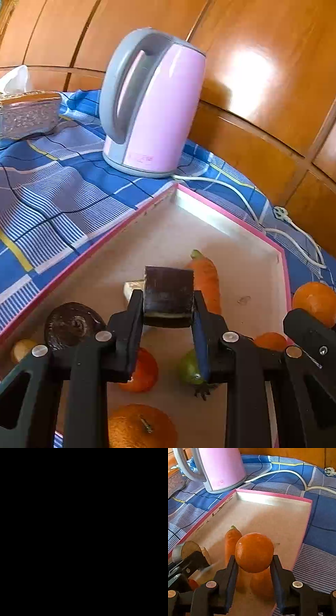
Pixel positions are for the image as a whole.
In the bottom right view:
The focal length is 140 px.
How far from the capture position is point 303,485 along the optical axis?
0.34m

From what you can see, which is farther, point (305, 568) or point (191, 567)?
point (305, 568)

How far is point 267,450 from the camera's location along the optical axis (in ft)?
1.43

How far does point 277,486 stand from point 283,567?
0.21 metres

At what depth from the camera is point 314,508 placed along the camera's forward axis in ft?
0.86

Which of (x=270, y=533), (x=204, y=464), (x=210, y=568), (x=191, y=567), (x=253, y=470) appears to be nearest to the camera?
(x=191, y=567)

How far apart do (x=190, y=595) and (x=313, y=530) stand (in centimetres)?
22.3

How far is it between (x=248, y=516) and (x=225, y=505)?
63 millimetres

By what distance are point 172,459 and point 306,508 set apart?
955 millimetres

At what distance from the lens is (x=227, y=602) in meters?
0.07

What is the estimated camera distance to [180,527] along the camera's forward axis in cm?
28.9

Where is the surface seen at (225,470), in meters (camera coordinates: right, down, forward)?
(-0.075, -0.169, 0.340)

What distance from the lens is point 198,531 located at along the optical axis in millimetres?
251

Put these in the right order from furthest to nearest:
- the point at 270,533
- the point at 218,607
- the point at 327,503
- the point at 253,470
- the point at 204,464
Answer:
the point at 253,470 > the point at 204,464 > the point at 327,503 > the point at 270,533 > the point at 218,607

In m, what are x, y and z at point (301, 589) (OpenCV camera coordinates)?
(0.030, 0.036, 0.074)

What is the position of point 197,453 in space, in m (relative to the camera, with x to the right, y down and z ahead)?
(-0.147, -0.204, 0.294)

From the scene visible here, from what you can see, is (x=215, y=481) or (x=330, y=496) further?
(x=215, y=481)

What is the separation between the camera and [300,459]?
401 mm

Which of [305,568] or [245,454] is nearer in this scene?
[305,568]

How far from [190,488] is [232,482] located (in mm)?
219

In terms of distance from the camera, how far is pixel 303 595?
0.227 feet

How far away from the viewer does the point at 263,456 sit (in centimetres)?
43.8

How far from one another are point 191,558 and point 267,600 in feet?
0.35
